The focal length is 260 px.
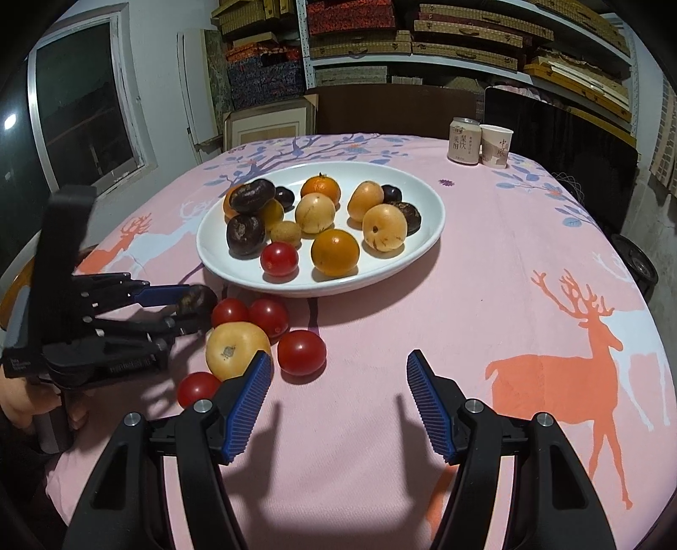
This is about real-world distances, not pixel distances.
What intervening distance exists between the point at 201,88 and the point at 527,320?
1857mm

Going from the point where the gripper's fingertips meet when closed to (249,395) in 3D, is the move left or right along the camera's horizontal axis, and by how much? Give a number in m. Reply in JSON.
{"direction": "left", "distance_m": 0.033}

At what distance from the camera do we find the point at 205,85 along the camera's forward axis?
1.09 m

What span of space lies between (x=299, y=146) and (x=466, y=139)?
388 millimetres

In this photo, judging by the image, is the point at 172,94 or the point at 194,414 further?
the point at 172,94

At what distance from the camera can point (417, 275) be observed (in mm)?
219

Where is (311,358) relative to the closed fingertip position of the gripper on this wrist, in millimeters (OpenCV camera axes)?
(-18, 5, 21)

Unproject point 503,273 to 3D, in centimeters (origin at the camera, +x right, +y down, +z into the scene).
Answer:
(15.3, -1.4, 21.0)

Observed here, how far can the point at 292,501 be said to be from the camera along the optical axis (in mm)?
103

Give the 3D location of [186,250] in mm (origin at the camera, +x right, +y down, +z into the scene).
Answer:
(-192, -47, 281)

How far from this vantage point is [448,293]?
0.20 m

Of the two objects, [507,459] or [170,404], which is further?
[170,404]

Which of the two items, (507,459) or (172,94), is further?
(172,94)

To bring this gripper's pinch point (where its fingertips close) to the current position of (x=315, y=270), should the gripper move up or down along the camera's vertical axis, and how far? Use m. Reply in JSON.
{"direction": "up", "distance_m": 0.051}

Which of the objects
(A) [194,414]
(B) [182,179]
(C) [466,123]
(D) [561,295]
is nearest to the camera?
(A) [194,414]

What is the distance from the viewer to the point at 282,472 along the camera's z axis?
0.381ft

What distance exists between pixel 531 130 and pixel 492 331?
125.4 cm

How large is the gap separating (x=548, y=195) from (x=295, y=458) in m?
0.50

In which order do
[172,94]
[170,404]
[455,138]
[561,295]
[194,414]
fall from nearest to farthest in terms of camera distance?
[194,414] → [170,404] → [561,295] → [455,138] → [172,94]

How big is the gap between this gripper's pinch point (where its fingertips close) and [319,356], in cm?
2.8

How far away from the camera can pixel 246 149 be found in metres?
0.61

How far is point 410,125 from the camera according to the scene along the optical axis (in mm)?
1094

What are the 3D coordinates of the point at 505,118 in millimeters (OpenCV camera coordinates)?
(756, -780, 819)

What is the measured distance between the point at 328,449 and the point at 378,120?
1.40m

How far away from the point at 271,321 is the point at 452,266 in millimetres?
164

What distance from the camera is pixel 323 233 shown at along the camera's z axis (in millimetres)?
199

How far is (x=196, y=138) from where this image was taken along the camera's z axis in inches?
48.62
